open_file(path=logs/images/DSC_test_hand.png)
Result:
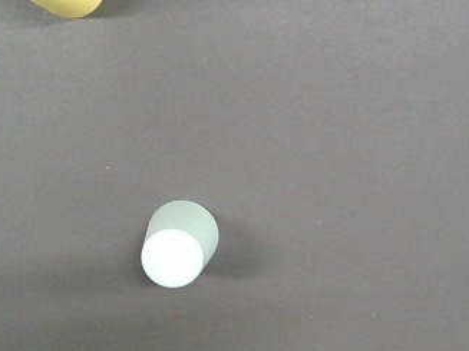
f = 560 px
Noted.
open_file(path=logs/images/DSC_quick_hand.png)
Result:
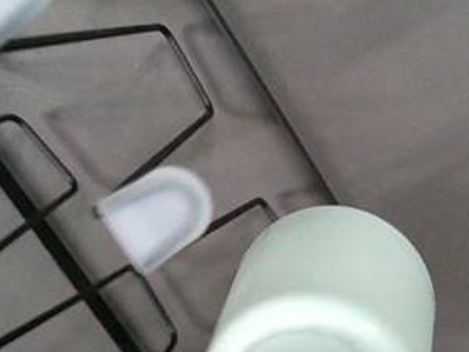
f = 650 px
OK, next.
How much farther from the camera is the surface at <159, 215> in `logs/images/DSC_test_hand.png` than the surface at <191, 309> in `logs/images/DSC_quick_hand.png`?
0.232 m
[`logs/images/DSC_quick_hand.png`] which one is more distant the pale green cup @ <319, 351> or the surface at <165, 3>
the surface at <165, 3>
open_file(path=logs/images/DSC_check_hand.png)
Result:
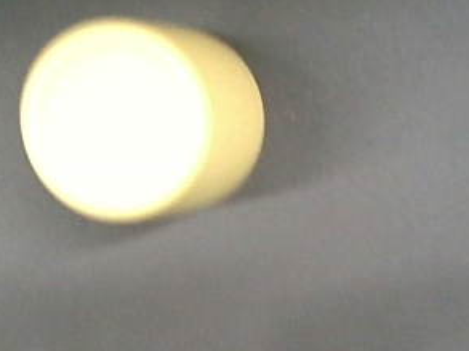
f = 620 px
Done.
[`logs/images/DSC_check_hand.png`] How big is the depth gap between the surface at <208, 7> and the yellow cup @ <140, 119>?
roughly 0.084 m
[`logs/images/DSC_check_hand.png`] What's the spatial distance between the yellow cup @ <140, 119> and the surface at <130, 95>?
roughly 0.007 m
